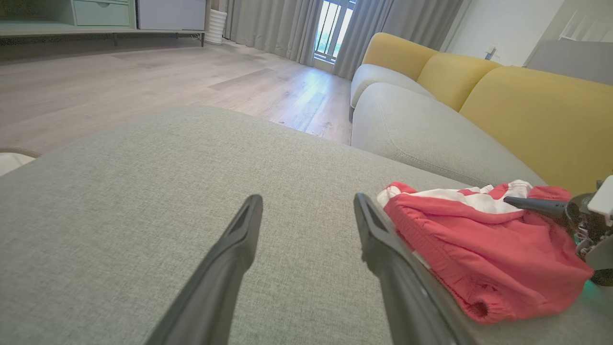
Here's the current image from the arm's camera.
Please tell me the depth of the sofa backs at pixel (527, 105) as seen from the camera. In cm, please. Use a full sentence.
From the lens, the sofa backs at pixel (527, 105) is about 93.2 centimetres away.
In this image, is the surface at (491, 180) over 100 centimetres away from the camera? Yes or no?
No
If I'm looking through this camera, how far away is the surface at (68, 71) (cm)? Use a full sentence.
The surface at (68, 71) is at a depth of 117.7 centimetres.
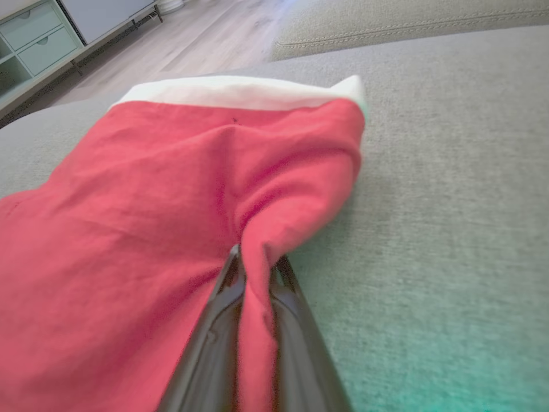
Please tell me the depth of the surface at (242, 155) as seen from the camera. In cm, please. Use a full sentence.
From the lens, the surface at (242, 155) is about 9.9 centimetres away.
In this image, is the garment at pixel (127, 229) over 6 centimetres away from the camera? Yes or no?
Yes
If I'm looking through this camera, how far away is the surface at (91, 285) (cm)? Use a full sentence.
The surface at (91, 285) is at a depth of 8.2 centimetres.
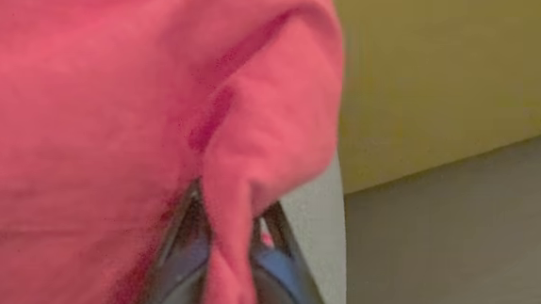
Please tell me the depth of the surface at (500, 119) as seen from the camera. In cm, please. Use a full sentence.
From the lens, the surface at (500, 119) is about 46.6 centimetres away.
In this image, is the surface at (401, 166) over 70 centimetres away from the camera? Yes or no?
No
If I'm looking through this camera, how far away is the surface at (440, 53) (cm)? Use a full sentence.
The surface at (440, 53) is at a depth of 40.4 centimetres.
